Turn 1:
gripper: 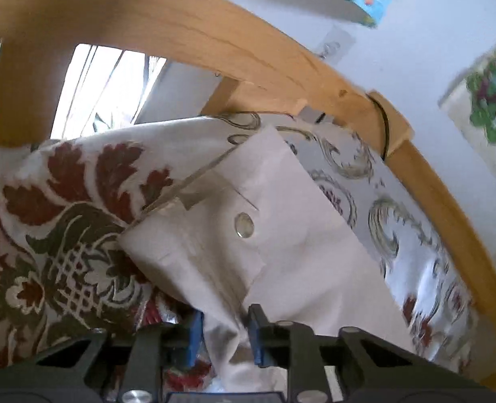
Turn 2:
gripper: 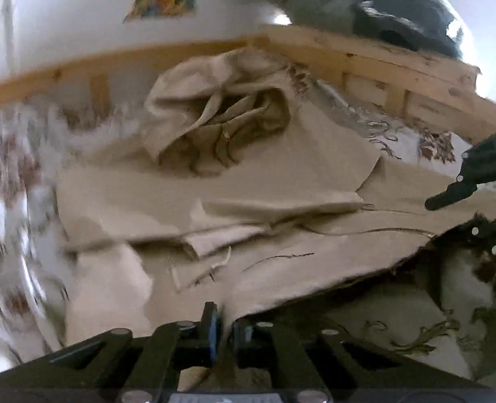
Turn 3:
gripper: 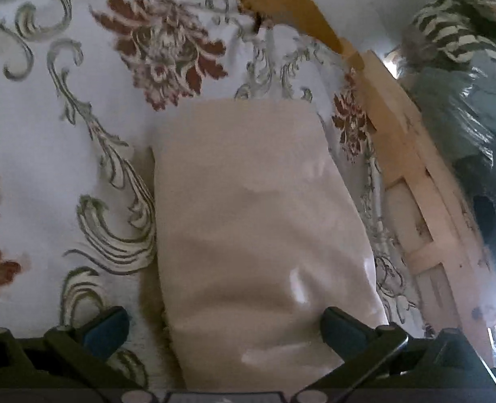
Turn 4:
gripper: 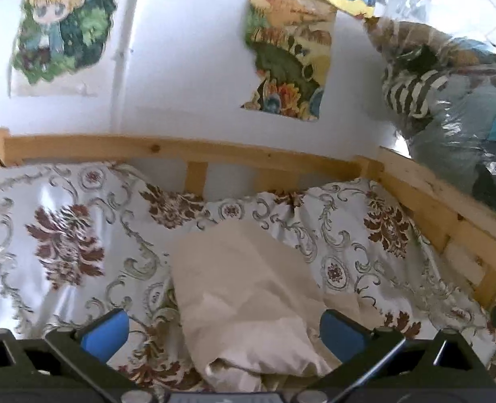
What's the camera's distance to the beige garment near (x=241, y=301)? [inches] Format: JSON {"value_in": 14.2}
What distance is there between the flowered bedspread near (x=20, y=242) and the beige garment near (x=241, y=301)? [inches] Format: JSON {"value_in": 13.8}
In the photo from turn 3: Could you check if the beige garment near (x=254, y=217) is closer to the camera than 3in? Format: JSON {"value": false}
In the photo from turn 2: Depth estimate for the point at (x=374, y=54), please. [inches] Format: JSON {"value_in": 26.3}
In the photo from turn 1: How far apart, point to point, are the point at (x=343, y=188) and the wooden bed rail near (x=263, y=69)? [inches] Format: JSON {"value_in": 5.4}
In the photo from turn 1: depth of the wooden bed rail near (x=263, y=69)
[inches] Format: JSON {"value_in": 9.6}
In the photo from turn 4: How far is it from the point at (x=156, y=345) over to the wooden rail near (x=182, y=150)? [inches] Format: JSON {"value_in": 18.2}
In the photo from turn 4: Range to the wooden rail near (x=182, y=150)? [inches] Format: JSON {"value_in": 27.1}
